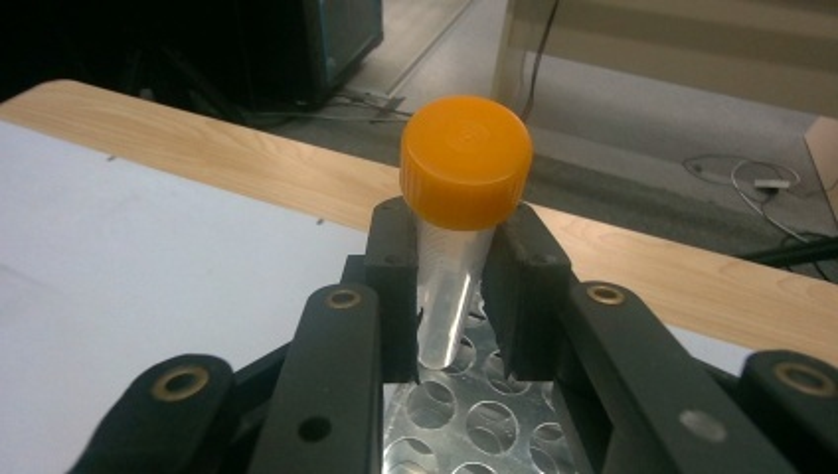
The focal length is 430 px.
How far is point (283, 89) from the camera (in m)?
1.490
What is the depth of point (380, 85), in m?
1.821
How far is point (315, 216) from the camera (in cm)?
35.6
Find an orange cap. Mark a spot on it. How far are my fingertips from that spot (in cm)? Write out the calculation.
Where the fingertips would meet: at (452, 262), depth ≈ 11.2 cm
Orange cap: at (467, 145), depth ≈ 6.0 cm
Forward = object depth - fingertip depth = 6.0 - 11.2 = -5.2 cm
Right of the fingertips ≈ -0.2 cm
Down from the fingertips ≈ -1.9 cm
Distance = √(forward² + right² + down²) = √((-5.2)² + (-0.2)² + (-1.9)²) = 5.5 cm
